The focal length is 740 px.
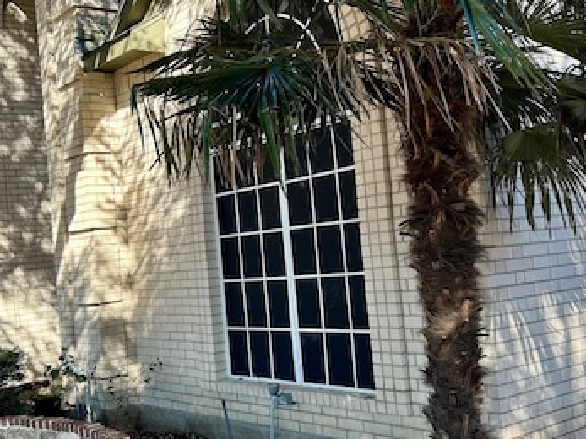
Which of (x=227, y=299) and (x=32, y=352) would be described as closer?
(x=227, y=299)

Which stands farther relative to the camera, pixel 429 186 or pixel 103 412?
pixel 103 412

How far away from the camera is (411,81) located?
4061 mm

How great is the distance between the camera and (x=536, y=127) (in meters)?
4.45

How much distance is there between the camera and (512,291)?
5.35 meters

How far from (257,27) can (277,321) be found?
10.5ft

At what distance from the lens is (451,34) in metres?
3.89

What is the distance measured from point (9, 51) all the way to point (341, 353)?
8.38 metres

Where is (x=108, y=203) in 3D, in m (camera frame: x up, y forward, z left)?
(0.19, 8.83, 2.20)

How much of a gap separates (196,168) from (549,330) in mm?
3816

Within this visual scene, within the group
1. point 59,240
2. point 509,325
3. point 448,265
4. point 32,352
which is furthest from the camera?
point 32,352

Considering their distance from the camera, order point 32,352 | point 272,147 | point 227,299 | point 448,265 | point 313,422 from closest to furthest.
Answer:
1. point 272,147
2. point 448,265
3. point 313,422
4. point 227,299
5. point 32,352

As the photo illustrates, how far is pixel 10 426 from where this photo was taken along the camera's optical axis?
7782 mm

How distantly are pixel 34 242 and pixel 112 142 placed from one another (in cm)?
384

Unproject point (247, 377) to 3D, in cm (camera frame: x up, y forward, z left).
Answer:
(-159, 744, 46)

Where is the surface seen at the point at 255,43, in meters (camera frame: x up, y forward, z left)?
(1.09, 4.53, 0.23)

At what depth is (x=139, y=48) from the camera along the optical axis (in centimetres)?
790

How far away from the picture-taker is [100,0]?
29.7 ft

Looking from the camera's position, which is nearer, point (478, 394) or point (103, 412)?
point (478, 394)

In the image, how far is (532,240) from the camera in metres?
5.55

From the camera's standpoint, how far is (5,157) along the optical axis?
464 inches

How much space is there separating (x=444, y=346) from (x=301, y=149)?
9.96 feet

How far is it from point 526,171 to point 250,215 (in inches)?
135
